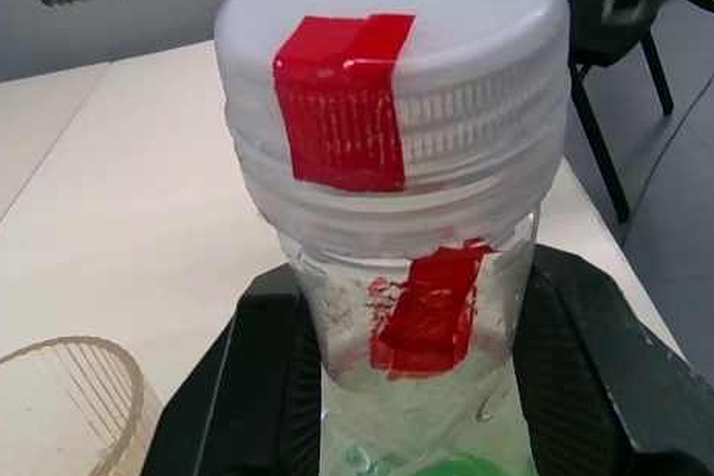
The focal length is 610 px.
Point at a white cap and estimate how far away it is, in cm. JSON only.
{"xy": [479, 78], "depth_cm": 5.4}
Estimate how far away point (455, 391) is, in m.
0.081
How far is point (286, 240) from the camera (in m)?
0.070
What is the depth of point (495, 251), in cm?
6.6
